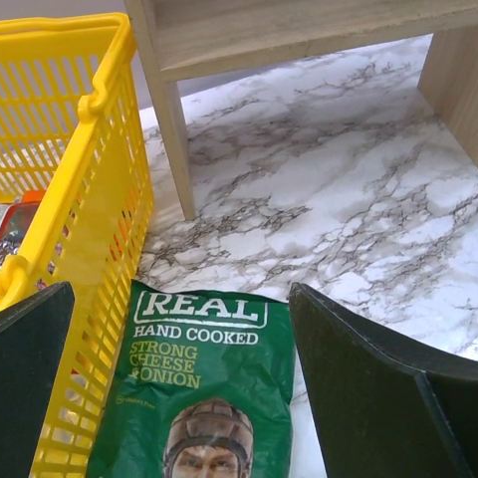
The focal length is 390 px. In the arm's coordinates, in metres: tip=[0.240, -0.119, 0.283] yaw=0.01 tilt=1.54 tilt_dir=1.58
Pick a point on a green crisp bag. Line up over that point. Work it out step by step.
Green crisp bag: at (200, 393)
Spot straight below the gripper: (228, 427)
Gap right in the picture ≈ -0.025 m
Gap up in the picture ≈ 0.032 m
Picture right, in the arm's axes = (cos(yaw), sin(yaw)) = (cos(0.01), sin(0.01)) = (1.000, 0.010)
Picture up, in the arm's axes = (-sin(yaw), cos(yaw)) = (-0.010, 1.000)
Move = gap right × picture right + gap up × picture up = -0.025 × (1.000, 0.010) + 0.032 × (-0.010, 1.000) = (-0.025, 0.032) m
Goal = tip + move = (0.240, -0.119) + (-0.025, 0.032) = (0.215, -0.087) m
Distance to move = √((-0.025)² + 0.032²) = 0.041 m
Lined up before moving (within 0.02 m)? 0.041 ≥ 0.02, so no
